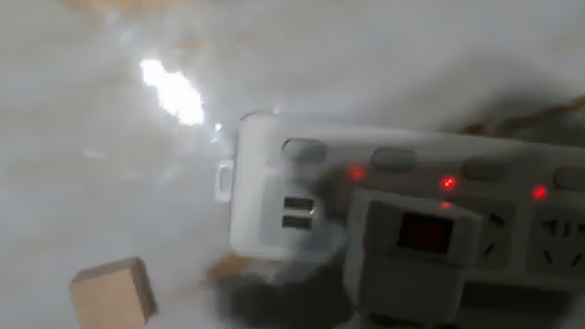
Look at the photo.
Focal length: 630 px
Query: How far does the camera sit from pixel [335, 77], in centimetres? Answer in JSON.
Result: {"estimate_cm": 32.3}
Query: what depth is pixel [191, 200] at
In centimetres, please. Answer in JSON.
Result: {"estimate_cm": 32.0}
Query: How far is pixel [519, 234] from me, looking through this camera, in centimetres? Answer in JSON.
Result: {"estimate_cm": 30.4}
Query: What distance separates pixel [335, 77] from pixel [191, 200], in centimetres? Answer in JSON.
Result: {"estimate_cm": 9.6}
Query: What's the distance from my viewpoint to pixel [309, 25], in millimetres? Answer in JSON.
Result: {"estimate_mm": 321}
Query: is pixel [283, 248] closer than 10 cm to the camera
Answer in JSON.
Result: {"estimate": false}
